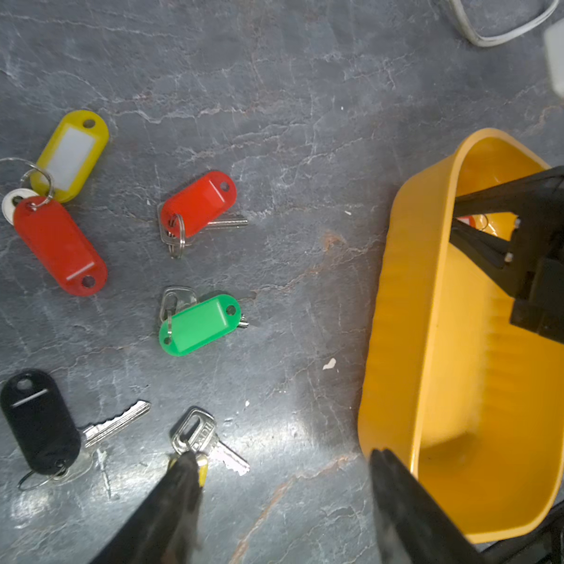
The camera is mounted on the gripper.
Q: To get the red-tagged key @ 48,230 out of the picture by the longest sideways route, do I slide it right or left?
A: right
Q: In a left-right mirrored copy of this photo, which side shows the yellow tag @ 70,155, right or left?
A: right
